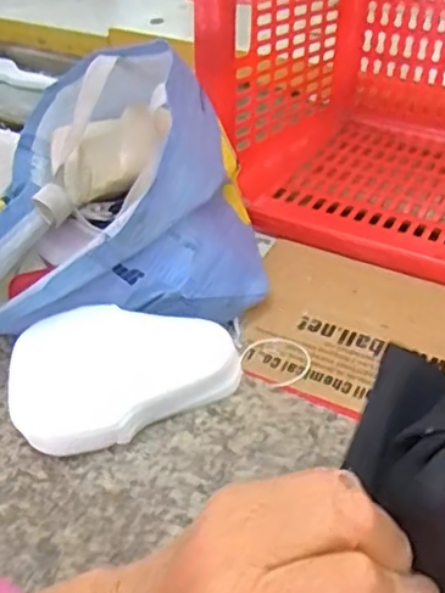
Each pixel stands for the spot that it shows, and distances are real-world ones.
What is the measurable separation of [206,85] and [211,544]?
1.513 feet

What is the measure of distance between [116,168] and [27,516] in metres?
0.306

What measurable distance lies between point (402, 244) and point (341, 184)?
103 millimetres

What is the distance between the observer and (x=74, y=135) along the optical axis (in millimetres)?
564

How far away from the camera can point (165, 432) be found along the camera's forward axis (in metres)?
0.450

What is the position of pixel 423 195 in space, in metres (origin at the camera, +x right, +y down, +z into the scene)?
(0.189, -0.095, 0.663)

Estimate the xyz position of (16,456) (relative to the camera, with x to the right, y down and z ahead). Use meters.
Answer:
(-0.131, 0.101, 0.441)

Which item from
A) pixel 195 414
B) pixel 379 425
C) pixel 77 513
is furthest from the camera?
pixel 195 414

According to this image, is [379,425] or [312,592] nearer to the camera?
[312,592]

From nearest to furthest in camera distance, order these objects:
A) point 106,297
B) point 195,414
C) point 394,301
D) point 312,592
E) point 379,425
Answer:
1. point 312,592
2. point 379,425
3. point 195,414
4. point 106,297
5. point 394,301

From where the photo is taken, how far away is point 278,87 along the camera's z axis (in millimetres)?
690

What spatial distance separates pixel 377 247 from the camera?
2.001 ft

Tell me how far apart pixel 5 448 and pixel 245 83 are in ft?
1.258

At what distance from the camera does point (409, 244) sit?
23.94 inches

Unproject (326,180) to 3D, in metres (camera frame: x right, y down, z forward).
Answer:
(0.101, -0.113, 0.685)

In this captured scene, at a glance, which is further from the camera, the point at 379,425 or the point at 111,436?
the point at 111,436

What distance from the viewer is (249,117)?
659 millimetres

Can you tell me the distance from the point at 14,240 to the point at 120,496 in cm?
21.9

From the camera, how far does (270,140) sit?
2.301 feet

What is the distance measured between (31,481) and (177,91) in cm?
29.0

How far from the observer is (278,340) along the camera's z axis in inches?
21.60

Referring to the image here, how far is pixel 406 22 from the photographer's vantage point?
0.731 metres

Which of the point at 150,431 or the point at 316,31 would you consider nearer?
the point at 150,431
